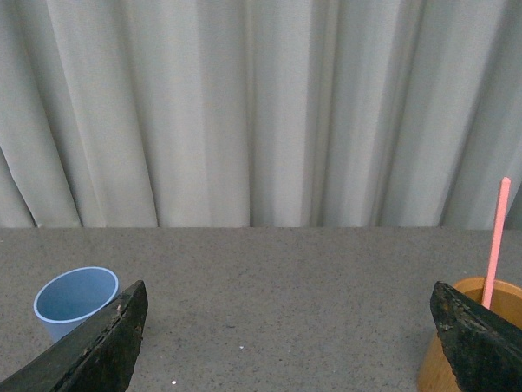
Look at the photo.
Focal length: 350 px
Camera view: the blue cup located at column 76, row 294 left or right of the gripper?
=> left
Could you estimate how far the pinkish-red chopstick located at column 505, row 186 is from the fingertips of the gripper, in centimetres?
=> 31.4 cm
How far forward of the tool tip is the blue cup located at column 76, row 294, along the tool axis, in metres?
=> 0.200 m
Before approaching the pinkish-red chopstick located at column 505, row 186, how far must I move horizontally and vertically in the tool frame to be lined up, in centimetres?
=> 22.3 cm right and 6.7 cm down
